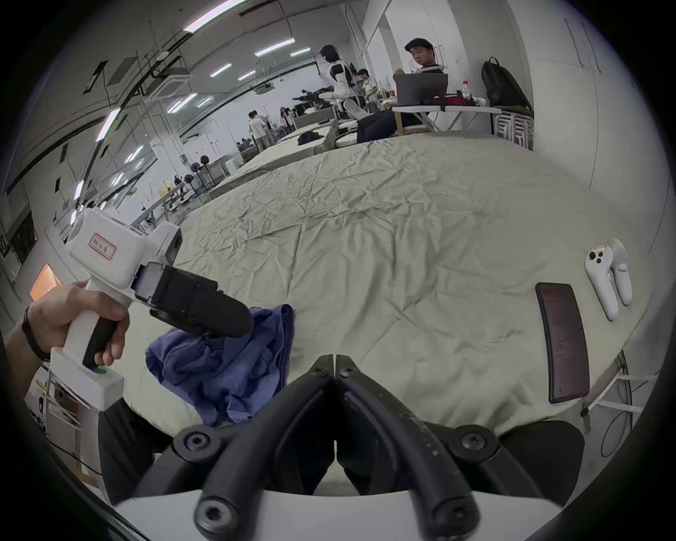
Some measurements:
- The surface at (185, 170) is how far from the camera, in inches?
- around 206.2 in
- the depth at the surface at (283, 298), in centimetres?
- around 30.8 cm
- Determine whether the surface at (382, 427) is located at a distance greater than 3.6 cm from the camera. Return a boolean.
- true
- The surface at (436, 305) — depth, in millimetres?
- around 227 mm
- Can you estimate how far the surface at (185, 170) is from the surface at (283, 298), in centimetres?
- around 824.4 cm
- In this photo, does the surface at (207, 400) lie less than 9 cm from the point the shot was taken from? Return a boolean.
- false
